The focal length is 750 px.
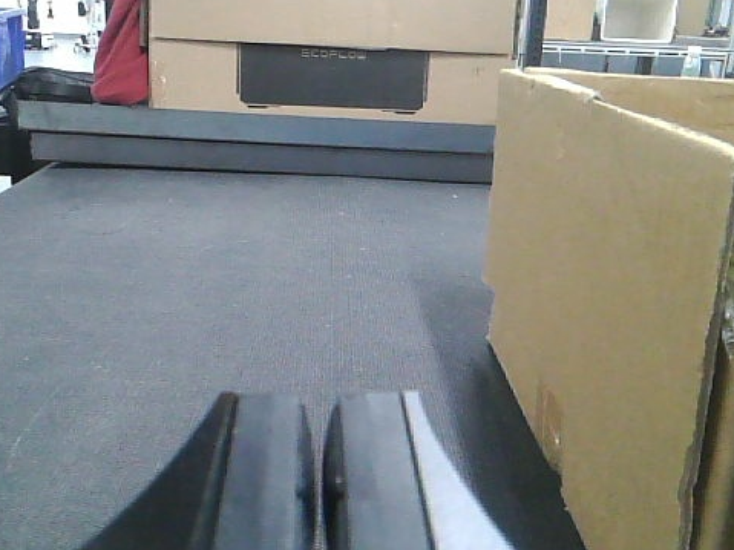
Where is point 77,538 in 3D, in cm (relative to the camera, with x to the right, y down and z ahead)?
(-12.7, 11.5, 33.1)

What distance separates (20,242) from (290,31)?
1.392ft

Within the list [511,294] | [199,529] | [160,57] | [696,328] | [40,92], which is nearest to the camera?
[199,529]

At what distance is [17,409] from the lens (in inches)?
16.44

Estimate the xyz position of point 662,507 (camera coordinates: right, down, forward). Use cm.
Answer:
(9.6, 7.6, 26.4)

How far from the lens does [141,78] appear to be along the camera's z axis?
0.904 meters

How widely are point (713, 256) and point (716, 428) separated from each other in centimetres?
5.1

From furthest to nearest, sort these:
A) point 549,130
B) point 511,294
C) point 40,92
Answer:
point 40,92
point 511,294
point 549,130

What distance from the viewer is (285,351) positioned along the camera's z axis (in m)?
0.513

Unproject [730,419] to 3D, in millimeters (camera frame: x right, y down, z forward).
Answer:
(103, 41, 229)

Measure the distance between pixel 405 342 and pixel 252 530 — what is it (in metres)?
0.466

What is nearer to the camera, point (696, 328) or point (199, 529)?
point (199, 529)

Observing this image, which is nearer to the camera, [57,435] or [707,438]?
[707,438]

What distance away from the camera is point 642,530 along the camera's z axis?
283 mm

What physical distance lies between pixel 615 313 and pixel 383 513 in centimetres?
24.1

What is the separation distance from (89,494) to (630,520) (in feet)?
0.779

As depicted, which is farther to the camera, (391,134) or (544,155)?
(391,134)

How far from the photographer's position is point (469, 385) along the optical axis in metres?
0.485

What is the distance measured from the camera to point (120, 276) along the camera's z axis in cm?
61.1

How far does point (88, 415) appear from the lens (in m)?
0.418

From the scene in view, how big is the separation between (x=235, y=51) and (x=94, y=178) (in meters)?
0.234

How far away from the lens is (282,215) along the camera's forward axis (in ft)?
2.617

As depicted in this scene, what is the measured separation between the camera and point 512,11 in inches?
36.94
